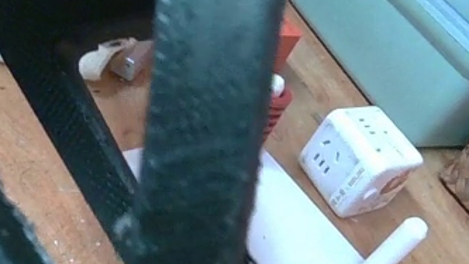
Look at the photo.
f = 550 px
Q1. What's the z-distance of the white plug cube from the camera?
A1. 0.365 m

Q2. narrower than 0.043 m, the white plug cube?
A2. no

